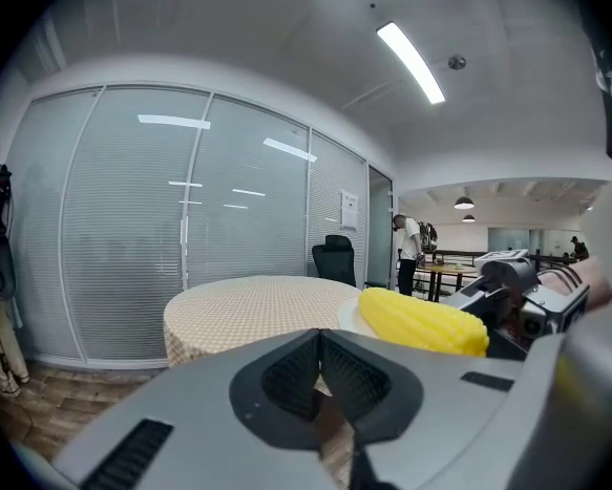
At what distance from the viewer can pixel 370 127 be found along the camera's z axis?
7.542ft

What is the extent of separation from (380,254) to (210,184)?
260.8 cm

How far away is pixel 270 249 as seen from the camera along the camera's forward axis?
140.4cm

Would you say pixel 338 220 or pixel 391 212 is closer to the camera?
pixel 338 220

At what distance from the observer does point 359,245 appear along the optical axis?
2.125m

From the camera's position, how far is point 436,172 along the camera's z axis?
7.084ft

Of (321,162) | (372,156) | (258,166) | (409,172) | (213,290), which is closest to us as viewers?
(213,290)

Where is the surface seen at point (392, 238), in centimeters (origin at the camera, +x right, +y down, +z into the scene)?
(162.0, -13.2, 276.1)

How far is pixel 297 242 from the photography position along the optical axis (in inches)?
61.53

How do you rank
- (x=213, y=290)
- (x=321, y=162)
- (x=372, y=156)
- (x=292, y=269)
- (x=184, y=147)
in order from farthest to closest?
(x=372, y=156)
(x=321, y=162)
(x=292, y=269)
(x=184, y=147)
(x=213, y=290)

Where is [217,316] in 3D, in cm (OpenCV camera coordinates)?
(-31.7, 25.1, 49.6)

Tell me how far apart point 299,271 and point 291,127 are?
5.000ft

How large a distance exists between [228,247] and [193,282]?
38.2 centimetres

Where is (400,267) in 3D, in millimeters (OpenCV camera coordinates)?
(1365, 310, 2064)

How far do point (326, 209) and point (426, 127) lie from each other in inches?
108.71

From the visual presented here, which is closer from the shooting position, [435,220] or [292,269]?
[292,269]

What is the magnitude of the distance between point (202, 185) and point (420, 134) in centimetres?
360.9

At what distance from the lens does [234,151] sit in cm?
119.1

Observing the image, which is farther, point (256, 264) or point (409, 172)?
point (409, 172)

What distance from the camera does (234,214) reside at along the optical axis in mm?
1222

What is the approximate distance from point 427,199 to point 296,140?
272.8cm

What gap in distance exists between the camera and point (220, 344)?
0.338 meters

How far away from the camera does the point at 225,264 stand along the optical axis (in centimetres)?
118.4
